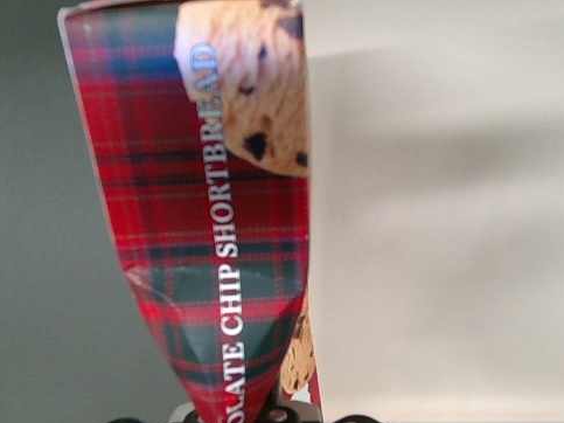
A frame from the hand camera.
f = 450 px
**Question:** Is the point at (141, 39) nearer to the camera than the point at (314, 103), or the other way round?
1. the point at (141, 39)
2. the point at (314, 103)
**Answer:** 1

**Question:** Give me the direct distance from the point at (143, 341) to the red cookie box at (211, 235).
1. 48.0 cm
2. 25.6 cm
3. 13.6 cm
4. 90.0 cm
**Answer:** 2

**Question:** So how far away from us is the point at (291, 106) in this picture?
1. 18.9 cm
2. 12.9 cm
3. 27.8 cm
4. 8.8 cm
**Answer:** 4

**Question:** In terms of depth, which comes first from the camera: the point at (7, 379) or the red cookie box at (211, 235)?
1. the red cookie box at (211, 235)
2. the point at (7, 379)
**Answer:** 1

